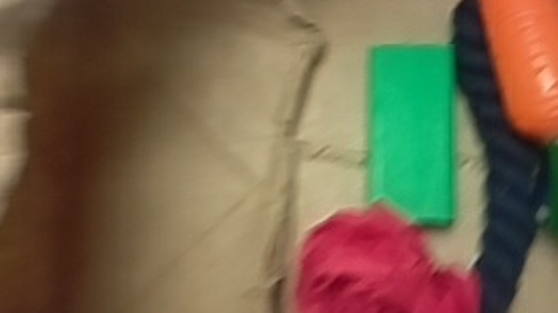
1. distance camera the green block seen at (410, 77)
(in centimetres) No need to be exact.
23 centimetres
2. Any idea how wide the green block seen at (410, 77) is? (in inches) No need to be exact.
1 inch
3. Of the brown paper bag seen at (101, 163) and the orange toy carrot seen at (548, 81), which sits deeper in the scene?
The brown paper bag
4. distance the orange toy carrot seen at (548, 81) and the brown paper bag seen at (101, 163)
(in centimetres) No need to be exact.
16 centimetres
